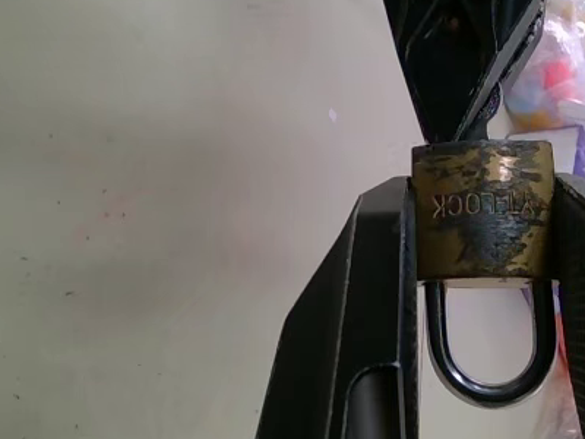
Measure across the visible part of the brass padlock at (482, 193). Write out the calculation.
True span ≈ 2.2 cm
Edge pixels: (482, 141), (484, 277)
Span in the image = √((484 - 482)² + (277 - 141)²) = 136 px
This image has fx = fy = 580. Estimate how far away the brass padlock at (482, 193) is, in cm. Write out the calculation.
Depth = focal length × true span / span in the image = 580 × 2.2 / 136 = 9.4 cm
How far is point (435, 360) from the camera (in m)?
0.094
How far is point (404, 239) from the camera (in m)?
0.079
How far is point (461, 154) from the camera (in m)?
0.093
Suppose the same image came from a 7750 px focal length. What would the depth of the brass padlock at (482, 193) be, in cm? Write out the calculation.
Depth = focal length × true span / span in the image = 7750 × 2.2 / 136 = 125.4 cm
